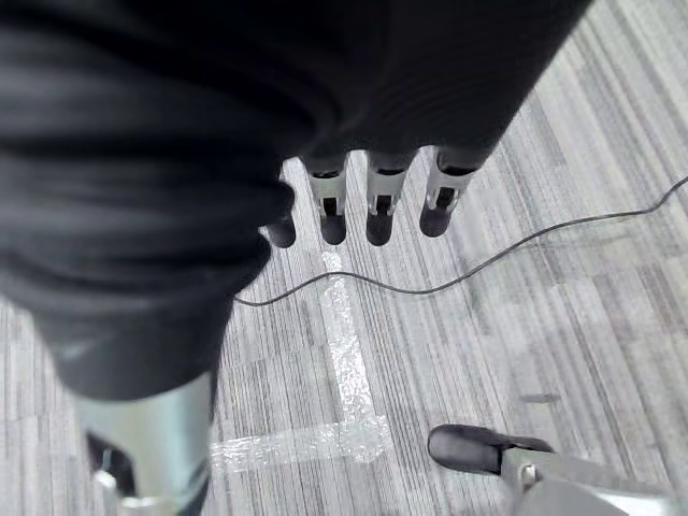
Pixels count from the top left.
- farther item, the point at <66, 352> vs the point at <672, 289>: The point at <672, 289>
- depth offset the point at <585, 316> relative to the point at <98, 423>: 48.5 cm
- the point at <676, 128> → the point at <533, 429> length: 60.7 cm
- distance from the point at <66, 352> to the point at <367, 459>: 66.2 cm
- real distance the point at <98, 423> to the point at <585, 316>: 70.1 cm
